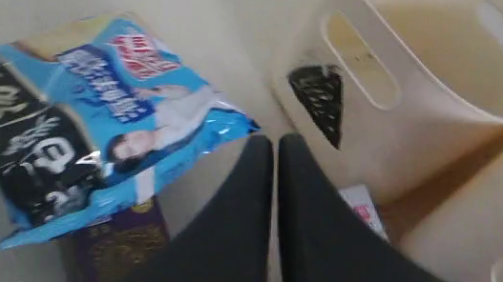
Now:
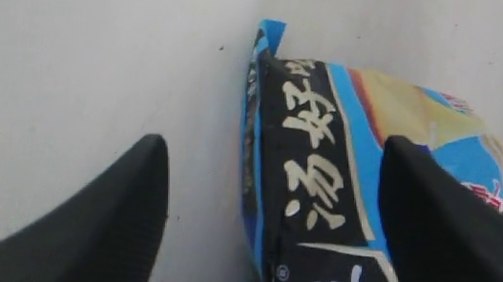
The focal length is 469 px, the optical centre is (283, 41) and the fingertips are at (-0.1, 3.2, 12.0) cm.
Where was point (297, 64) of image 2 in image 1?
out of view
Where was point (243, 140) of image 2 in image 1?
out of view
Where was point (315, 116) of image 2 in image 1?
out of view
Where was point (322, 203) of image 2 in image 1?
[2, 105]
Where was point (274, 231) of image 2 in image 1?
out of view
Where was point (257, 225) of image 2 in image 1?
out of view
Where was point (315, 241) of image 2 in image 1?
[4, 122]
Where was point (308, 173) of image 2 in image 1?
out of view
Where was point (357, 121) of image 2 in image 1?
[21, 59]
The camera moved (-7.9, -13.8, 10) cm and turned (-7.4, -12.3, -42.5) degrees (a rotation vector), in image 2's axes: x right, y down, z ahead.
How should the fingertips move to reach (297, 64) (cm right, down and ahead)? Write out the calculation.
Same point in image 1: out of view, so can't triangulate
Depth by eye ≈ 19.1 cm
Right of the camera = (x - centre x) × depth / focal length = (297 - 283) × 19.1 / 469 = 0.6 cm
Down from the camera = (y - centre y) × depth / focal length = (64 - 41) × 19.1 / 469 = 0.9 cm
From the fingertips = (right, down, depth) - fingertips = (0.6, 0.9, 19.1) - (-0.1, 3.2, 12.0) = (0.7, -2.3, 7.1) cm
Between the fingers? no
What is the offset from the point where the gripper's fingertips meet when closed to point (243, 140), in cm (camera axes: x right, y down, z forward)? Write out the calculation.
Same point in image 1: out of view, so can't triangulate
Depth by eye ≈ 19.1 cm
Right of the camera = (x - centre x) × depth / focal length = (243 - 283) × 19.1 / 469 = -1.6 cm
Down from the camera = (y - centre y) × depth / focal length = (140 - 41) × 19.1 / 469 = 4.0 cm
From the fingertips = (right, down, depth) - fingertips = (-1.6, 4.0, 19.1) - (-0.1, 3.2, 12.0) = (-1.5, 0.8, 7.1) cm
Between the fingers? no
